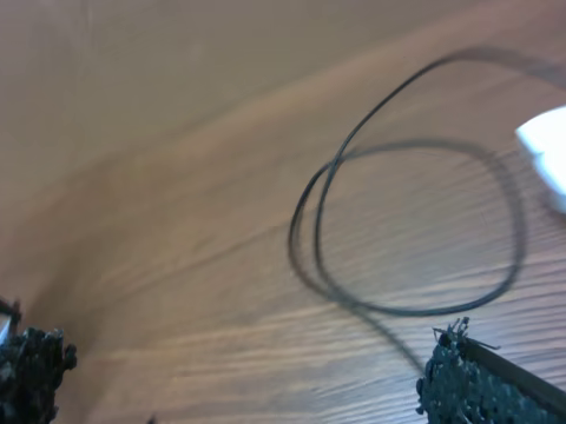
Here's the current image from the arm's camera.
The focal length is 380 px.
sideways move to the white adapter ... Right 10.8 inches.
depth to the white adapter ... 13.0 inches.
